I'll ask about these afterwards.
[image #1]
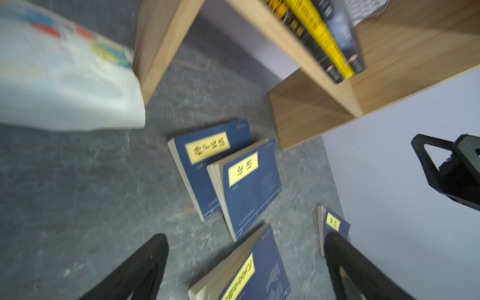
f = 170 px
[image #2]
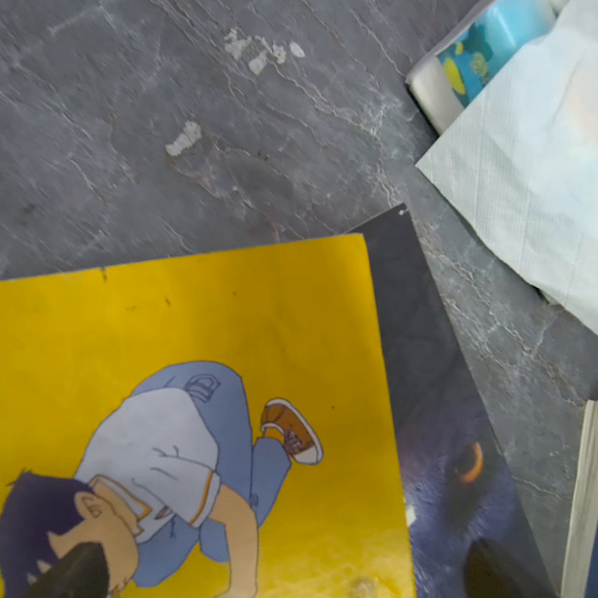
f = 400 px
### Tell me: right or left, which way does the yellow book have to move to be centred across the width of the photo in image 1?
left

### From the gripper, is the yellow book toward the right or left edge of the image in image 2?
left

